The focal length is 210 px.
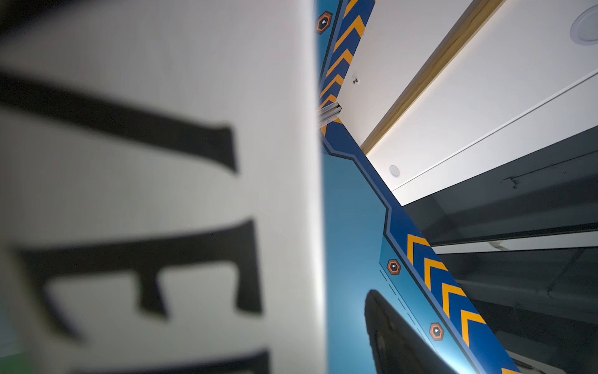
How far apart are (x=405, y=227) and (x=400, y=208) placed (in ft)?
0.207

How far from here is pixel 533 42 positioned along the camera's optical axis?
99.8cm

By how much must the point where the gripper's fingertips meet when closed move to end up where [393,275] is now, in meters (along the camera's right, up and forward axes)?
(0.319, -0.217, 0.557)

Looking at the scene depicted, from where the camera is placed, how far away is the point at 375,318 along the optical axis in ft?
0.284

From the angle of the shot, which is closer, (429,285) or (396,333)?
(396,333)

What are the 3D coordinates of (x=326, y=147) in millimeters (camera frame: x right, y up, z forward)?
(129, 123, 767)

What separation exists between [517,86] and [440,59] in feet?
1.422

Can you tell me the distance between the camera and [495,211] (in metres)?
2.455

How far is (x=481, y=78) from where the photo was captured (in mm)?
1228

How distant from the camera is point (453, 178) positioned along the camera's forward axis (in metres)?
1.687

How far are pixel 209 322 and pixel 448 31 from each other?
176.2 cm

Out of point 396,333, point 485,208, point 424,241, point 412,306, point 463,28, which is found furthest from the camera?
point 485,208

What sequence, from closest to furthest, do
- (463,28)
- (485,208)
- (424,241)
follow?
1. (424,241)
2. (463,28)
3. (485,208)

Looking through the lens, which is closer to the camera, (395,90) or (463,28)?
(463,28)

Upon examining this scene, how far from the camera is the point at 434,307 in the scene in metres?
0.633

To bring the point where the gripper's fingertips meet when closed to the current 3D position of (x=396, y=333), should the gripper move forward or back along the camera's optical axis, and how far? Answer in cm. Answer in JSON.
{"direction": "back", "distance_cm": 2.4}

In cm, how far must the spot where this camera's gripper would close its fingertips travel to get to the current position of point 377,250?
65.6

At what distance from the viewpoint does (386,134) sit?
2.061 m

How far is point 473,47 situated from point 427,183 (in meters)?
1.054

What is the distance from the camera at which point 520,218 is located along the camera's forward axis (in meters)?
2.259

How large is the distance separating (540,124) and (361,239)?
4.195 feet

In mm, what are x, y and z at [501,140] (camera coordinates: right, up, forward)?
(1299, 248, 1292)

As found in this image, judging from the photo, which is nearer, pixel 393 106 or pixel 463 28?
pixel 463 28

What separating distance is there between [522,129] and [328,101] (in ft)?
4.106

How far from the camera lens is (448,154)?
5.299 ft

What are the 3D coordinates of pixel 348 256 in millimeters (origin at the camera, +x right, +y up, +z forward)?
(180, -215, 658)

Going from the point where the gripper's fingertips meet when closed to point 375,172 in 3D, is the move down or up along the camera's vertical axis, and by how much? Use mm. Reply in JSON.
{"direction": "up", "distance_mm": 89}
